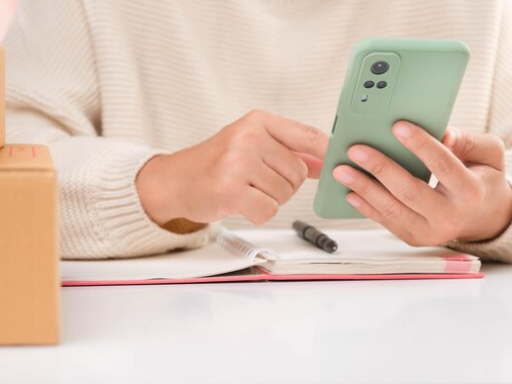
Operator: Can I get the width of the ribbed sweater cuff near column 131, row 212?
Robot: 8.9 cm
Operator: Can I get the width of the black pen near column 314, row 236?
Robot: 1.2 cm
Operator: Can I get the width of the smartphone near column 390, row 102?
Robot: 8.6 cm
